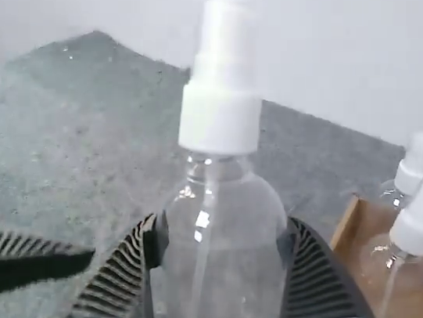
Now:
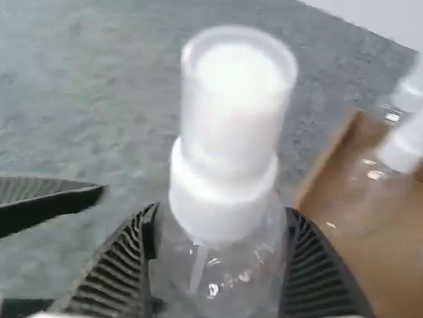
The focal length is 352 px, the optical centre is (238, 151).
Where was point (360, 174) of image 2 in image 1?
[371, 262]
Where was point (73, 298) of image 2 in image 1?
on the gripper
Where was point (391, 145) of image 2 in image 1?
[400, 224]
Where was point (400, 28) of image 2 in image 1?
[387, 128]
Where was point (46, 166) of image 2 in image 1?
hidden
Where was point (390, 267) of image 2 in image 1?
out of view
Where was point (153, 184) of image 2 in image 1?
hidden
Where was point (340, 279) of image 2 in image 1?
on the gripper
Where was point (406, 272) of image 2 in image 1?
out of view
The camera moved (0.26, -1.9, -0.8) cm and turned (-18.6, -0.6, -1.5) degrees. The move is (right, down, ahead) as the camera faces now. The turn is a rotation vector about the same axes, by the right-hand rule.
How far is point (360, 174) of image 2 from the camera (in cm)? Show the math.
Match in image 1: (371, 262)
Lens distortion: small
Corrected for the turn = (371, 262) rotated by (18.6, 0.6, 1.5) degrees = (367, 148)
Parallax in y = 148 - 174 = -26 px
Pixels from centre = 148 - 151 = -3 px
Depth = (focal length · move down - pixels from centre · move ahead) / parallax = (352 · (-1.9) - (-3) · (-0.8)) / (-26) = (-668.8 - 2.4) / (-26) = -671.2 / (-26) = 25.8 cm
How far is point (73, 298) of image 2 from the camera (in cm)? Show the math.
Match in image 1: it moves with the camera, so can't triangulate
Estimated depth ≈ 7.7 cm
